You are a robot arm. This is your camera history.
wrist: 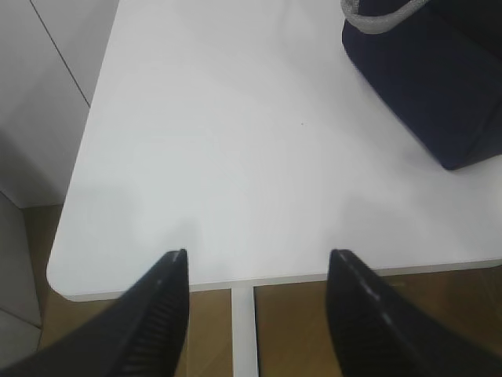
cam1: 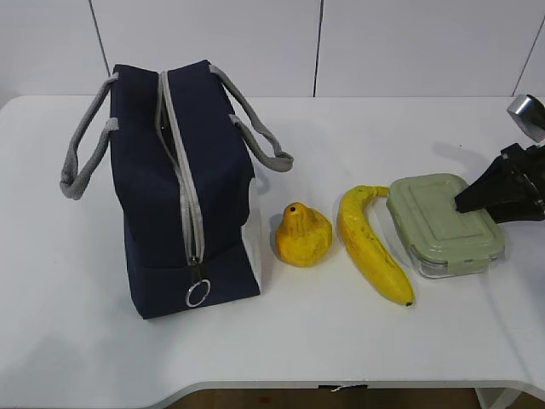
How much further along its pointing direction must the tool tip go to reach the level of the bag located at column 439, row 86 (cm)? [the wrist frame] about 25.0 centimetres
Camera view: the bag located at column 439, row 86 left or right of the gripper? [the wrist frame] right
